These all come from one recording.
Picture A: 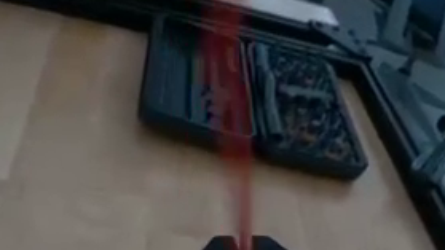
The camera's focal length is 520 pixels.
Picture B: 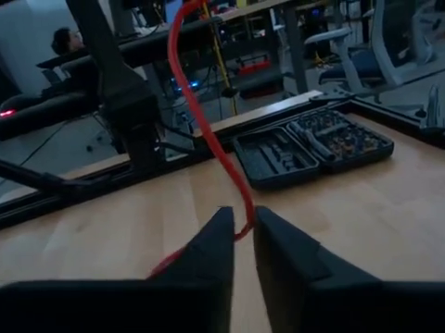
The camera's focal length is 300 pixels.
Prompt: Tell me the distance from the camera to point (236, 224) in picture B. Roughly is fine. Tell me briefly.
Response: About 13 inches.

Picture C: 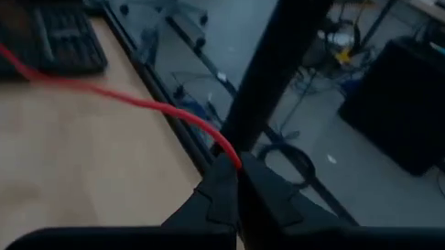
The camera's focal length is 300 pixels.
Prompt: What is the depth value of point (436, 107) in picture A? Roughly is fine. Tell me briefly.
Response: Estimated at 88 inches.

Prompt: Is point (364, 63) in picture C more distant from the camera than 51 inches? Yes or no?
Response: Yes

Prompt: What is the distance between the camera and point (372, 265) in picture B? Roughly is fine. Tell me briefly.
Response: Estimated at 10 inches.

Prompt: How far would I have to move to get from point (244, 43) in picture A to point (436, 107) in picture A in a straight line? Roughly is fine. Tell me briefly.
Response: Just about 77 inches.

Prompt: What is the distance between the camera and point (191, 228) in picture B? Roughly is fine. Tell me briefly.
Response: Depth: 14 inches.

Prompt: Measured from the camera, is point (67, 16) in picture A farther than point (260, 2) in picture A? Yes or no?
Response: No

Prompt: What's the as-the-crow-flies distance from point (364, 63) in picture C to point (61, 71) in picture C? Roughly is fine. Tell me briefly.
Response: approx 88 inches

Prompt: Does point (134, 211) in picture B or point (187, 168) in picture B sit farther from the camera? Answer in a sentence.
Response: I'd go with point (187, 168) in picture B.

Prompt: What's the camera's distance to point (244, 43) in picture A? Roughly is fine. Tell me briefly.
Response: 20 inches or so.

